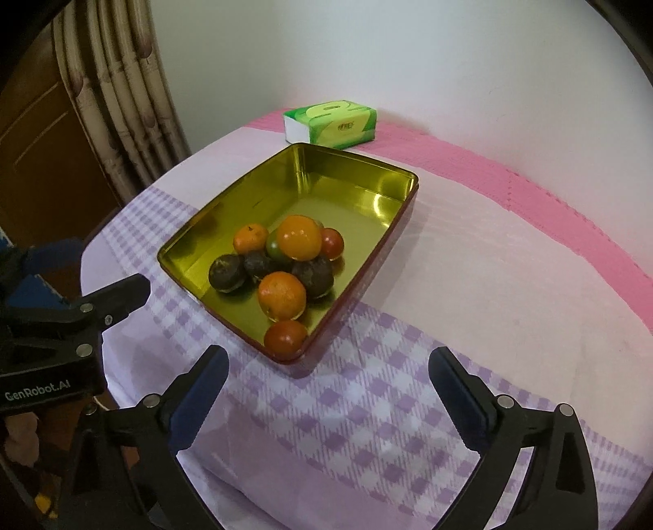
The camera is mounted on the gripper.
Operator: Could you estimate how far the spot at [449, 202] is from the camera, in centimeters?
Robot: approximately 30 centimeters
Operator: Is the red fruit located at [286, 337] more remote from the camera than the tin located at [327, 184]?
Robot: no
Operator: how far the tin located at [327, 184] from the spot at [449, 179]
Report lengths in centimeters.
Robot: approximately 19 centimeters
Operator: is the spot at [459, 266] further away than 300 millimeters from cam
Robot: no
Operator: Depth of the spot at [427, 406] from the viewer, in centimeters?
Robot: approximately 16 centimeters
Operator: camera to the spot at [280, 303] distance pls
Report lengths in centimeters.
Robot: approximately 18 centimeters
